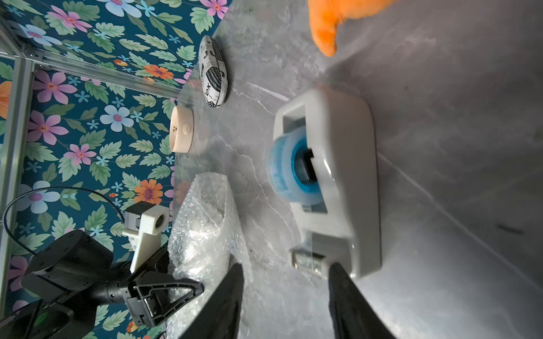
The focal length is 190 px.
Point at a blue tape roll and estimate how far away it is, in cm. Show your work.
Position in the image: (291, 144)
Edge pixels: (282, 135), (299, 202)
Size in the image = √((299 - 282)² + (202 - 135)²) = 69 px
Real size ≈ 4.1 cm
Distance = focal length × real size / size in the image = 190 × 4.1 / 69 = 11.3 cm
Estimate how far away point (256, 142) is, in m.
0.256
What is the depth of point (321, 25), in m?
0.124
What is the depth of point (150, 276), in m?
0.250
